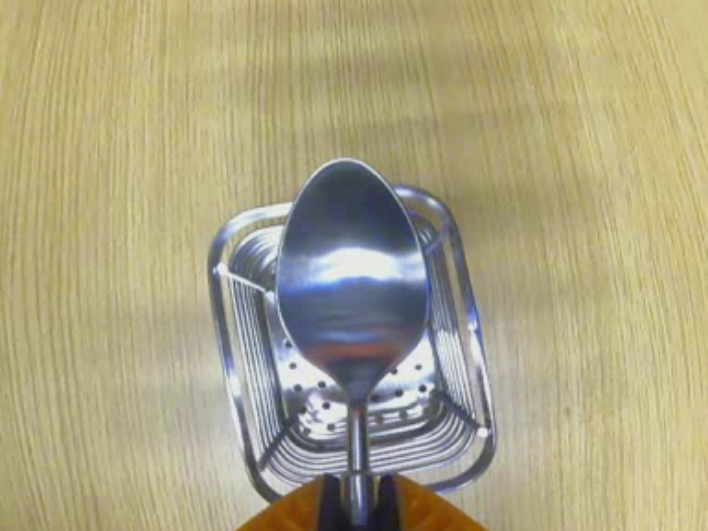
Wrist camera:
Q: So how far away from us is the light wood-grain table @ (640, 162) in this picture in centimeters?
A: about 27.9 cm
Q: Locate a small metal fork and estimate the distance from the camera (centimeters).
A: The camera can't see the small metal fork from here.
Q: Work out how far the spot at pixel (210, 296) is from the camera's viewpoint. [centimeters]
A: about 28.0 cm
